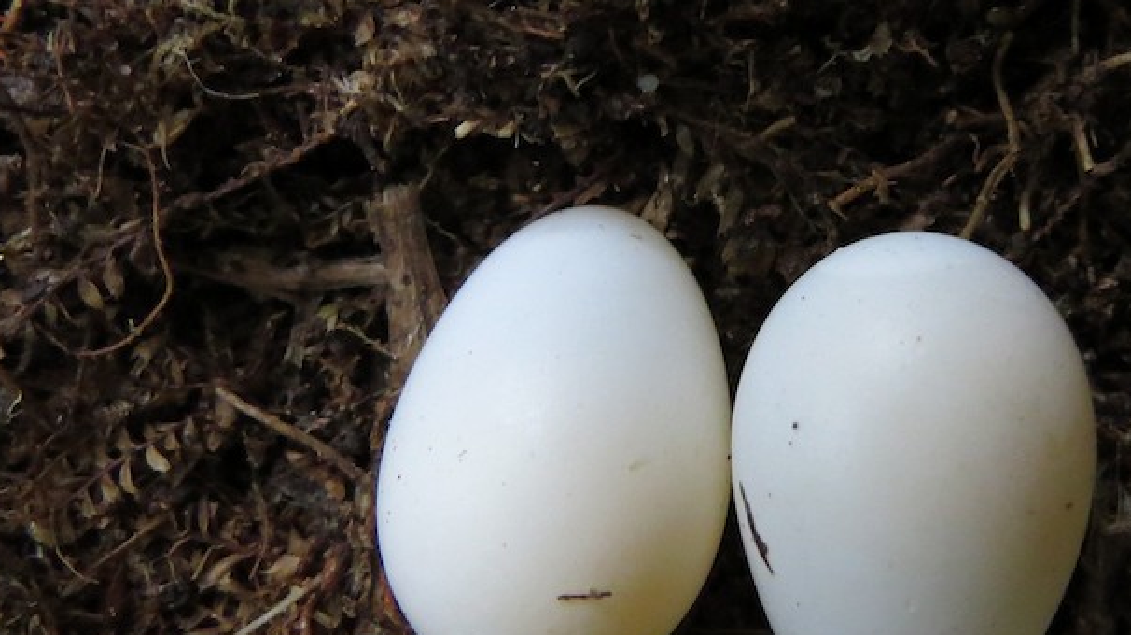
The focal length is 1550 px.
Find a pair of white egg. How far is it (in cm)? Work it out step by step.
Location: (812, 443)
Edge pixels: (383, 456), (1089, 484)
Apparent size = sqrt((1089 - 383)**2 + (484 - 456)**2) = 707 px
Physical size ~ 2.7 cm
Distance from the camera = focal length * physical size / apparent size = 1550 * 2.7 / 707 = 5.9 cm
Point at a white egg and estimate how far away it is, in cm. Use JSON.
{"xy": [911, 479], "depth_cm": 5.7}
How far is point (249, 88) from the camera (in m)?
0.070
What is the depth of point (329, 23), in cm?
6.8
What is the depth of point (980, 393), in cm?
5.7
